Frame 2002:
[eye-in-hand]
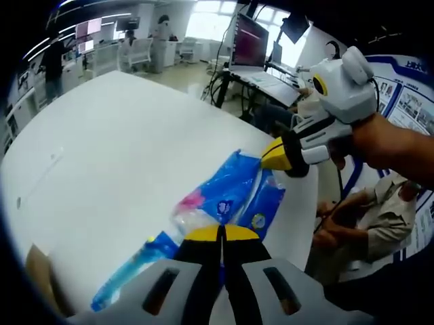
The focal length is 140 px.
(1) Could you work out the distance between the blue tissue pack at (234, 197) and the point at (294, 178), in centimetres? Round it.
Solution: 24
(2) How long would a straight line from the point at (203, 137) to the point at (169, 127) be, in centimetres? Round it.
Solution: 9
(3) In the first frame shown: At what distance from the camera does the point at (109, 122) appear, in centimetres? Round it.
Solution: 29
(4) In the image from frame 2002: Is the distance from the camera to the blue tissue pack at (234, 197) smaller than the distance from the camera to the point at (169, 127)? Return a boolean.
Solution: true
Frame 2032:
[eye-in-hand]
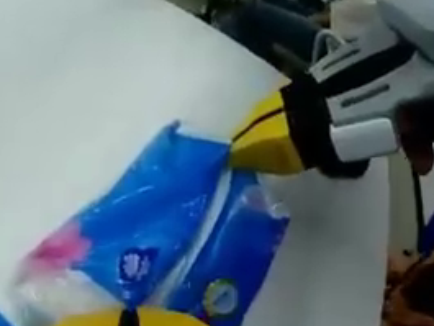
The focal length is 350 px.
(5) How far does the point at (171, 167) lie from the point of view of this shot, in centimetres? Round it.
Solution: 17
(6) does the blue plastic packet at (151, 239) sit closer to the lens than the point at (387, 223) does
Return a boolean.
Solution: true
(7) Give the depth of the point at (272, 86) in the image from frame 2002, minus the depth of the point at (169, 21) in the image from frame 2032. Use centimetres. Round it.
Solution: 9
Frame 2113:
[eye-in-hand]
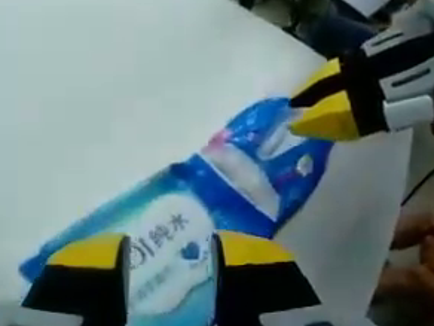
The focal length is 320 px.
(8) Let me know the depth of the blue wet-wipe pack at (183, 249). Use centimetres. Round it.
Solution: 23
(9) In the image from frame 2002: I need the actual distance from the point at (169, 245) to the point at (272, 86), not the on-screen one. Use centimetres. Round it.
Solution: 55
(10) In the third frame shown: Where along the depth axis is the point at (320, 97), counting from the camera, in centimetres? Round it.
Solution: 22
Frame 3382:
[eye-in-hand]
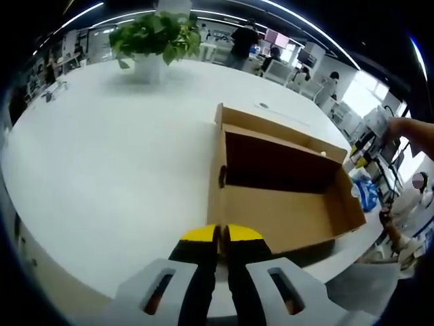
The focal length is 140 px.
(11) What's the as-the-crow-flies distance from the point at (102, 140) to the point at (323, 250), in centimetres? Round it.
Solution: 52
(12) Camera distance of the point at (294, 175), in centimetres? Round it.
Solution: 25
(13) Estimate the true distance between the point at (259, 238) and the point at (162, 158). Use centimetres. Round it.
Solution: 22
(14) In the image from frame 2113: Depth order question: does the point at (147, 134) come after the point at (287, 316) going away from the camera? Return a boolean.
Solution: true
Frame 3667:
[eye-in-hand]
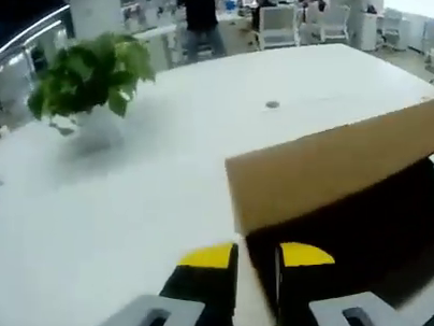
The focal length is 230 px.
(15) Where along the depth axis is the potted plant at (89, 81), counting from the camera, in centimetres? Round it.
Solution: 43
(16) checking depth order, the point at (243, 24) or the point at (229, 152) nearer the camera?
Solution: point at (229, 152)
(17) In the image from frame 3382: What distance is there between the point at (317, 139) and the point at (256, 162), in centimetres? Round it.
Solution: 26
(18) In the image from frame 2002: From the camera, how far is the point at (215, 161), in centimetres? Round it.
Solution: 29
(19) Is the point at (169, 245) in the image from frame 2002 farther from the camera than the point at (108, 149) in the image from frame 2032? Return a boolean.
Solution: false
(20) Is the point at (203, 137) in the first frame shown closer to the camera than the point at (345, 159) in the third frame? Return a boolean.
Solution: true
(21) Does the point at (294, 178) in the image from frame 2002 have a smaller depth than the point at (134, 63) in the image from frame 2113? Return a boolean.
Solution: true
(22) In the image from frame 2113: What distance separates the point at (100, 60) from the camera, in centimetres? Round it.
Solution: 36
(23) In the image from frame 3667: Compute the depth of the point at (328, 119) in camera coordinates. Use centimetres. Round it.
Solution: 50
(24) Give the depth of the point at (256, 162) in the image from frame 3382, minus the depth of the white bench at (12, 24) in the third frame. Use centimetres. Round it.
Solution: -12
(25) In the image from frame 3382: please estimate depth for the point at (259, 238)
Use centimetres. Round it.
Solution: 8
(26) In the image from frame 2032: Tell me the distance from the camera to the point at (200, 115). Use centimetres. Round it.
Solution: 29
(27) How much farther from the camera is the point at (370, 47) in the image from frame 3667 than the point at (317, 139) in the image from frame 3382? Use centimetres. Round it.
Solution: 268
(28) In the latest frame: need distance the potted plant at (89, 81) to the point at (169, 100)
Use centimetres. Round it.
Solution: 34
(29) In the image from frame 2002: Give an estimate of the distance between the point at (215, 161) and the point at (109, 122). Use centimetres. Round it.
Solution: 31
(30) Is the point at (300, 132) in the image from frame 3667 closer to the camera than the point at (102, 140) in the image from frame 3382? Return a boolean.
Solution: false
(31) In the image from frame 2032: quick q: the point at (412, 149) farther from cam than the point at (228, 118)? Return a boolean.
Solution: false
